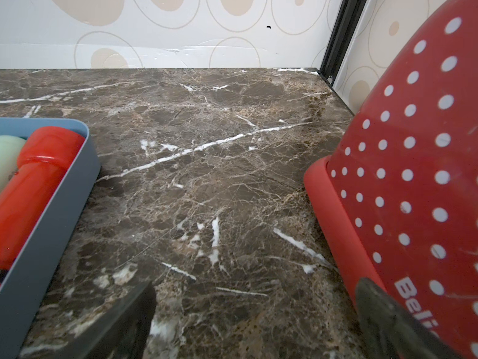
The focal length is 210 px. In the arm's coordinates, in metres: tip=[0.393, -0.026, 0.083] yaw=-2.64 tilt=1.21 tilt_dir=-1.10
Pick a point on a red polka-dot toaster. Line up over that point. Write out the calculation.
Red polka-dot toaster: pixel (429, 192)
Spot straight below the gripper: (246, 322)
Error right in the image: about 0.085 m
Error up in the image: about 0.039 m
Image right, in the arm's axes = (cos(yaw), sin(yaw)) = (cos(-2.64), sin(-2.64)) = (-0.877, -0.481)
Image up, in the arm's axes = (-sin(yaw), cos(yaw)) = (0.481, -0.877)
Move = error right * image right + error up * image up = 0.085 * (-0.877, -0.481) + 0.039 * (0.481, -0.877) = (-0.056, -0.075) m
Goal = tip + move = (0.393, -0.026) + (-0.056, -0.075) = (0.337, -0.101) m
Distance to move = sqrt((-0.056)^2 + (-0.075)^2) = 0.094 m
Lined up before moving (within 0.02 m)? 0.094 >= 0.02, so no
